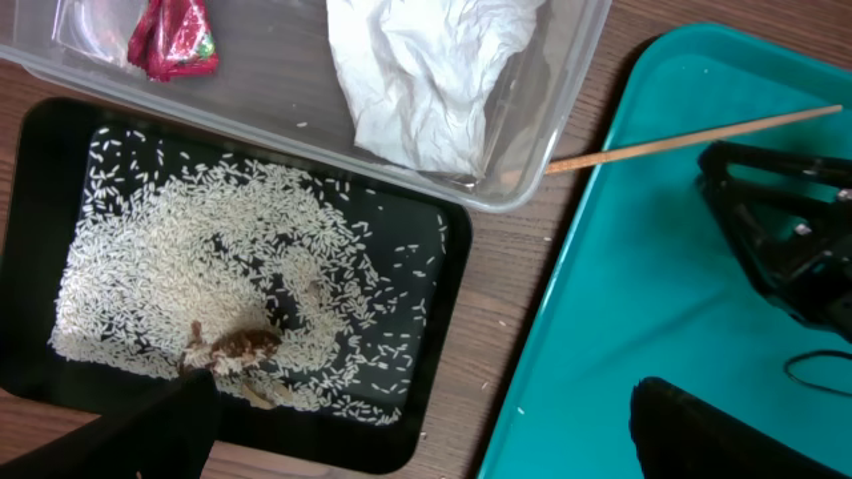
Along the gripper's own axes, the black tray seen at (314, 437) is offset from the fingertips by 3 inches left, 8 inches down and 6 inches forward.
Along where the gripper points, the separation between its tips and the red wrapper is 8 inches.
To be in line with the red wrapper, the fingertips should slide 6 inches left.
